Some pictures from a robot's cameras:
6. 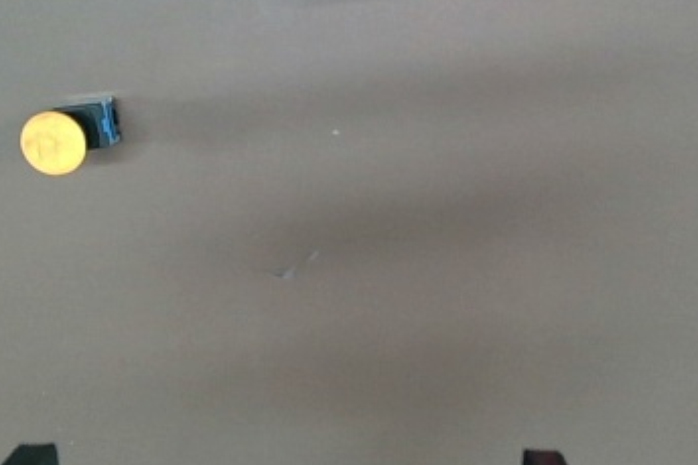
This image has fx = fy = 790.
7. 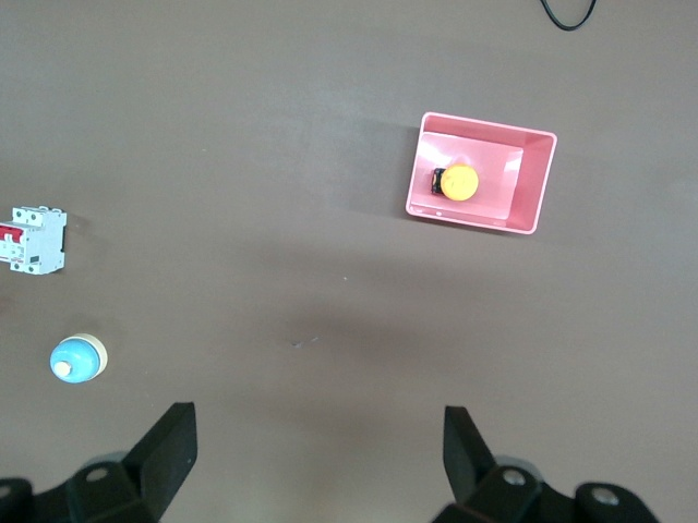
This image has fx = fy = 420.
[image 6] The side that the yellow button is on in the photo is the left.
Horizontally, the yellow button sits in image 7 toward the right.
